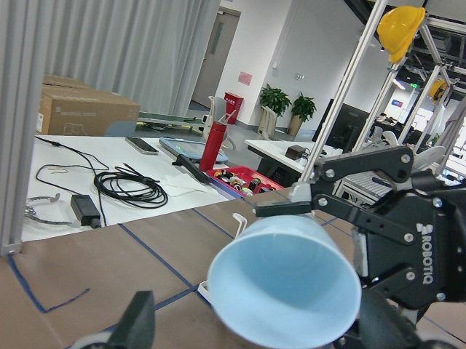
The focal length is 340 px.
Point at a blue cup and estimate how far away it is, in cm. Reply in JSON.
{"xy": [285, 289], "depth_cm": 20.1}
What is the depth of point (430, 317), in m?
0.845
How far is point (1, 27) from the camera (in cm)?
40.1
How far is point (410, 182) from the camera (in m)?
0.217
